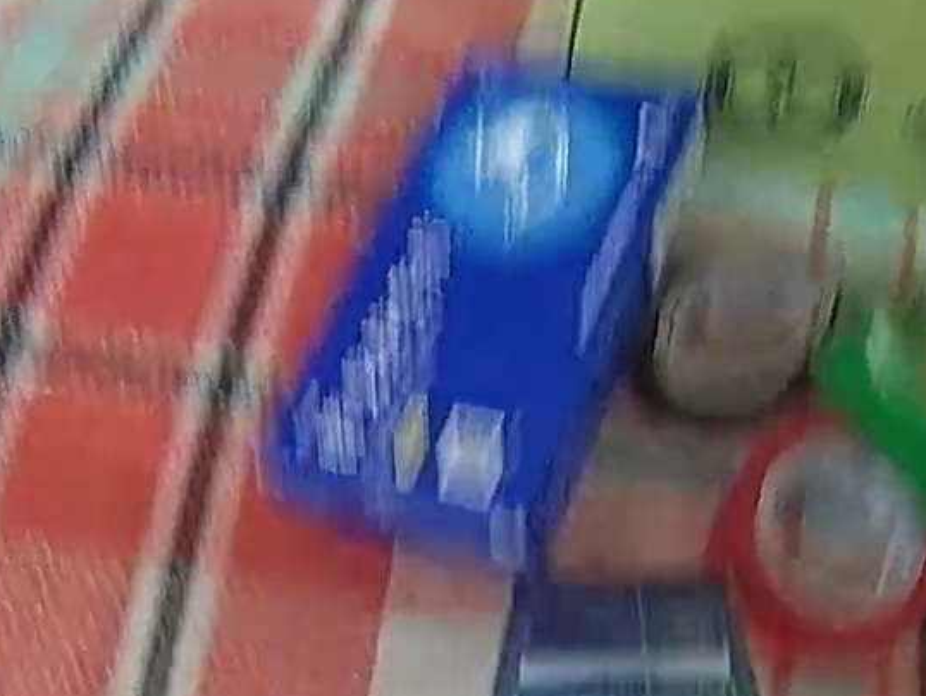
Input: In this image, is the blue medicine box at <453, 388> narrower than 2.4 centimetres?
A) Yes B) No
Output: B
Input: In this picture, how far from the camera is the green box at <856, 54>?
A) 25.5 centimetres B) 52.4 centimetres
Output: A
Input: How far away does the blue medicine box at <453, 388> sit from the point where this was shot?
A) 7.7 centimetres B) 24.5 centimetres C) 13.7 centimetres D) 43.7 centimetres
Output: B
